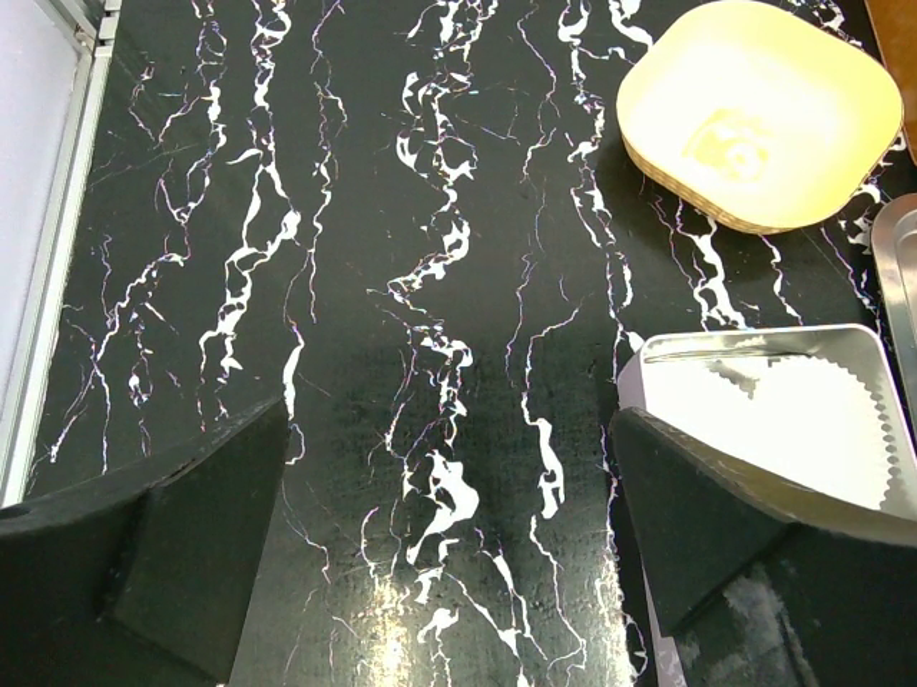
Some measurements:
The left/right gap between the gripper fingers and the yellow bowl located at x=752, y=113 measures 0.189 m right.
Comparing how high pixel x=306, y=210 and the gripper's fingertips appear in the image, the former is higher.
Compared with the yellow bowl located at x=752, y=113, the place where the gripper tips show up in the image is lower.
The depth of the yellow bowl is 0.358 m.
